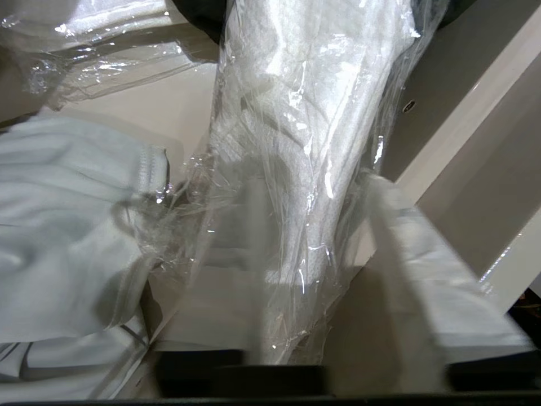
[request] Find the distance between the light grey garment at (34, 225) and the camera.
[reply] 24 cm
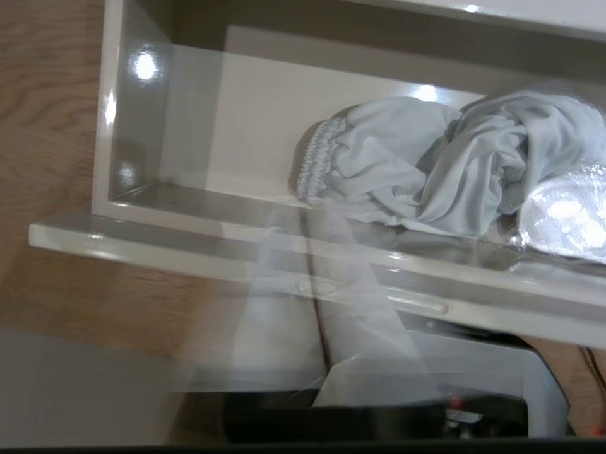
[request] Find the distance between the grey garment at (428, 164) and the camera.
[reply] 47 cm
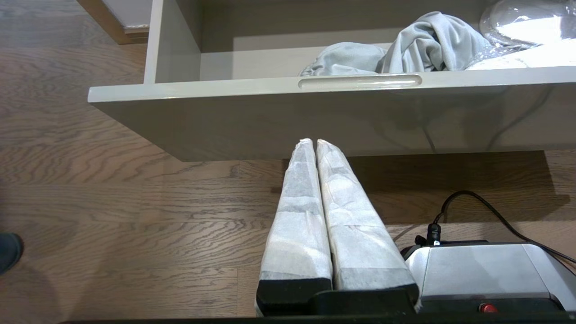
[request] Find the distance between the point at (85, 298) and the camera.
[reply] 83 cm
